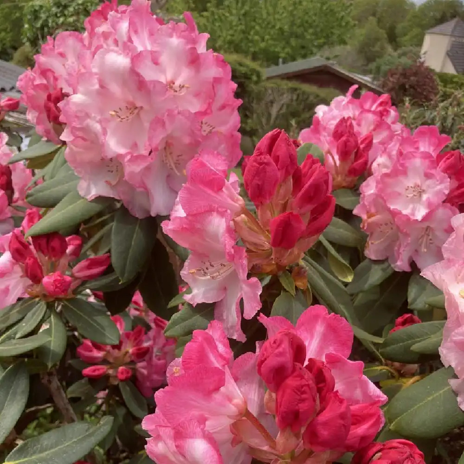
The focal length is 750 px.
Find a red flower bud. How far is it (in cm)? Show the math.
Pixel: (296, 400)
Edges: (291, 430), (303, 367)
Span in the image = √((303 − 291)² + (430 − 367)²) = 64 px
True span ≈ 3.9 cm
Depth = focal length × true span / span in the image = 750 × 3.9 / 64 = 45.7 cm
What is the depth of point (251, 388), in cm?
48.7
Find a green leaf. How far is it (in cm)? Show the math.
Pixel: (68, 214)
Edges: (26, 234), (110, 198)
Span in the image = √((110 − 26)² + (234 − 198)²) = 91 px
True span ≈ 8.0 cm
Depth = focal length × true span / span in the image = 750 × 8.0 / 91 = 65.9 cm
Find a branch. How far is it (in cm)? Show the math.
Pixel: (59, 396)
Edges: (46, 372), (73, 422)
Span in the image = √((73 − 46)² + (422 − 372)²) = 57 px
True span ≈ 5.8 cm
Depth = focal length × true span / span in the image = 750 × 5.8 / 57 = 76.3 cm
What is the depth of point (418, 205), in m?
0.665
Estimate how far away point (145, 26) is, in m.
0.623
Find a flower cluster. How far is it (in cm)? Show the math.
Pixel: (132, 352)
Edges: (82, 370), (173, 340)
Span in the image = √((173 − 82)² + (370 − 340)²) = 96 px
True span ≈ 11.0 cm
Depth = focal length × true span / span in the image = 750 × 11.0 / 96 = 85.9 cm
